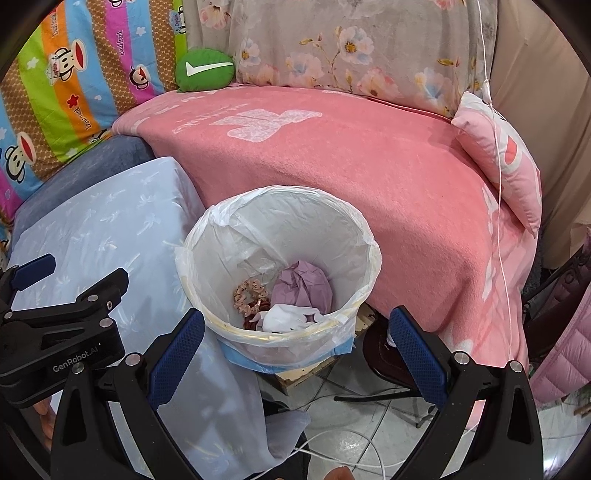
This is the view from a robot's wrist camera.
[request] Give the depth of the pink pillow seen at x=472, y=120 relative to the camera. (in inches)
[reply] 13.6 in
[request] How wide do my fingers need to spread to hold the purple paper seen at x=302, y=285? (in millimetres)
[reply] 83 mm
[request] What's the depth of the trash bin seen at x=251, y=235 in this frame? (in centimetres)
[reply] 38.5 cm
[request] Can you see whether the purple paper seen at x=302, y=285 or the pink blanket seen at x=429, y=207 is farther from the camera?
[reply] the purple paper
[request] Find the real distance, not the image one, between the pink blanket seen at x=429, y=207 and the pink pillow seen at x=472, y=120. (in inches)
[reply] 12.1 in
